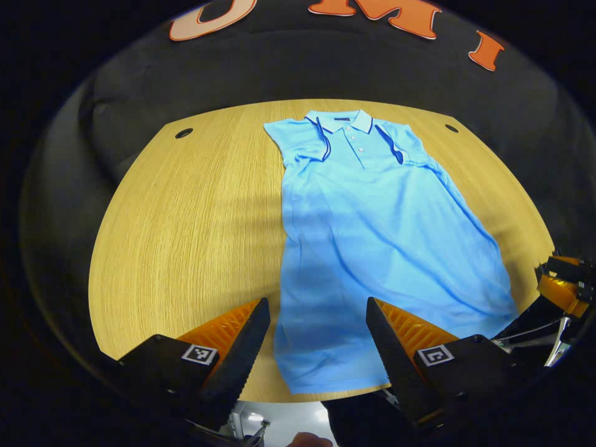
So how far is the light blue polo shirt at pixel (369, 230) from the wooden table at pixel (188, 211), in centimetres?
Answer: The Euclidean distance from the light blue polo shirt at pixel (369, 230) to the wooden table at pixel (188, 211) measures 28.7 centimeters.
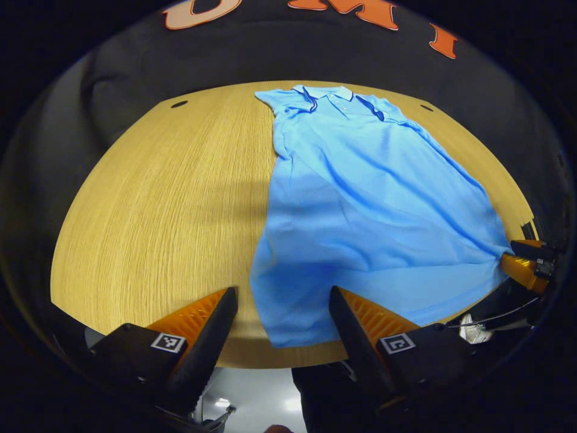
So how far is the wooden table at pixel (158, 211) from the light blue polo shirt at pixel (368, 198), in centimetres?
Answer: The Euclidean distance from the wooden table at pixel (158, 211) to the light blue polo shirt at pixel (368, 198) measures 24.5 centimeters.
